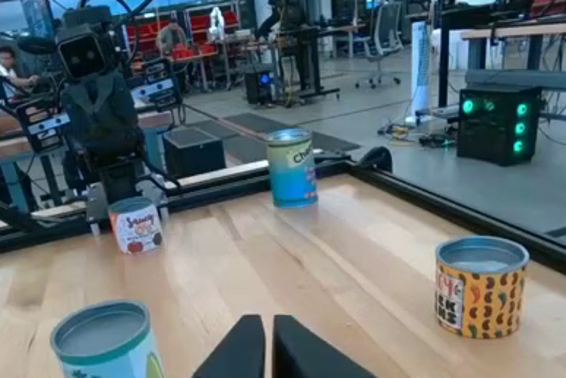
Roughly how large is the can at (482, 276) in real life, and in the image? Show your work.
Actual size ≈ 8.1 cm
Endpoints: (482, 236), (482, 337)
Apparent size = 337 − 236 = 101 px
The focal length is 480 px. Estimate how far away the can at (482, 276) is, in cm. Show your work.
Distance = focal length × actual size / apparent size = 480 × 8.1 / 101 = 38.5 cm
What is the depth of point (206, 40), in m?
4.577
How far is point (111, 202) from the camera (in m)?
0.718
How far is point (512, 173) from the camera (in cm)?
315.4
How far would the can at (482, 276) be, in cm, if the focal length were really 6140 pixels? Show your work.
Distance = focal length × actual size / apparent size = 6140 × 8.1 / 101 = 492.4 cm
